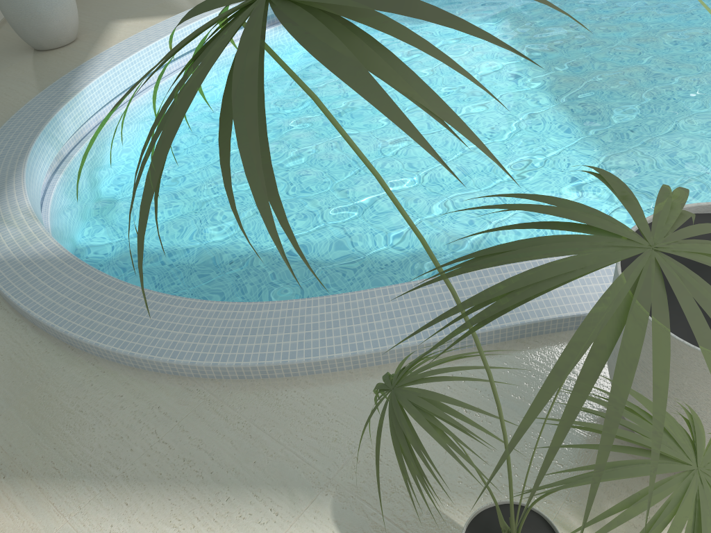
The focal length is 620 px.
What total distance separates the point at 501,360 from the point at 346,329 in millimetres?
604

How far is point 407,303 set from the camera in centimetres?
248

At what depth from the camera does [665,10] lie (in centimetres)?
530

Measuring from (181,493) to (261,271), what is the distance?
1432 millimetres

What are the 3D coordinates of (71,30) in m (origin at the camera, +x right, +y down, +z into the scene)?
(-2.59, -2.15, 5.62)

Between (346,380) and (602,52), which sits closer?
(346,380)

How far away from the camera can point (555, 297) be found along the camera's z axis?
2.41 metres

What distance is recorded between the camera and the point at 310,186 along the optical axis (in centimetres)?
385

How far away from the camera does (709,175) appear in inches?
136

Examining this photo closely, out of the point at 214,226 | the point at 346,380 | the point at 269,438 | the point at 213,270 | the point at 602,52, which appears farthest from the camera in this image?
the point at 602,52

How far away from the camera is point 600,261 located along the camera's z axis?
0.63m

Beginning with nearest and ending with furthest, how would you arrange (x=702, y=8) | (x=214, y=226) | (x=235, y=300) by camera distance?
(x=235, y=300) < (x=214, y=226) < (x=702, y=8)

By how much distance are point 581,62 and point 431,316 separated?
10.6 feet

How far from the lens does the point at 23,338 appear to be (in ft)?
8.92

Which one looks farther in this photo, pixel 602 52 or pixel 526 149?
pixel 602 52

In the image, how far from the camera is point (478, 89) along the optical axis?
15.0ft

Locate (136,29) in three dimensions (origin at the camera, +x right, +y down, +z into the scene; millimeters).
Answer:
(-2060, -2230, 5791)

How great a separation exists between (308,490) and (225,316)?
2.79 ft

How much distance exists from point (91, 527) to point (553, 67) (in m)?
4.31

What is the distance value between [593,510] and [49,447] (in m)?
1.88

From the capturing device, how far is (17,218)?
333 centimetres

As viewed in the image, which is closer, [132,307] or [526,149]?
[132,307]

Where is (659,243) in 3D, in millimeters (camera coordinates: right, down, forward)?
(315, -23, 637)
